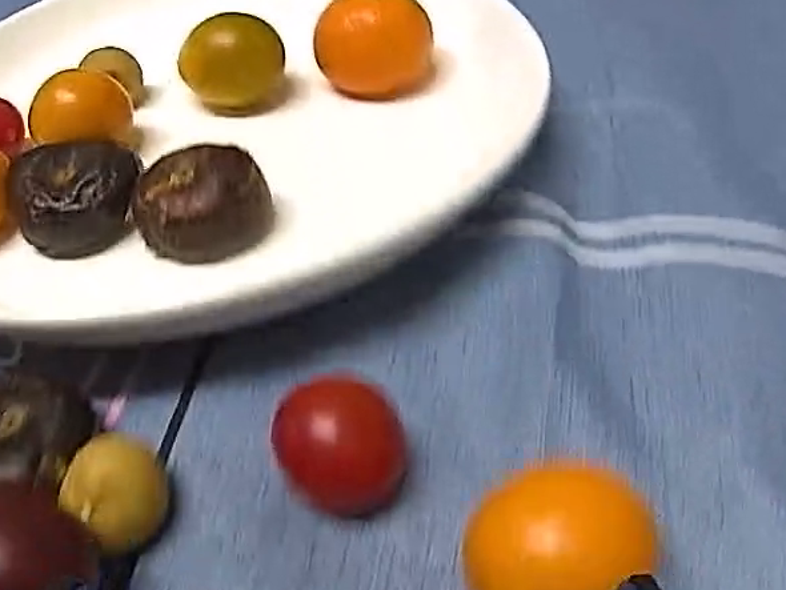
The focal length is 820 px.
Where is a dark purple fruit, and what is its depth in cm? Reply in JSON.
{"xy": [201, 203], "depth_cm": 23.3}
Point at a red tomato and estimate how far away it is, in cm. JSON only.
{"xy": [335, 432], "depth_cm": 17.8}
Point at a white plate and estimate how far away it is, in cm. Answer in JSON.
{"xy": [364, 179], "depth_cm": 26.8}
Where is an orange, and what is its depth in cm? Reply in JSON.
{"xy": [556, 540], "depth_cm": 14.4}
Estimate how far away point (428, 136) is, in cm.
27.9
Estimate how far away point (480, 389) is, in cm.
20.8
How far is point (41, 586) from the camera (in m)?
0.151
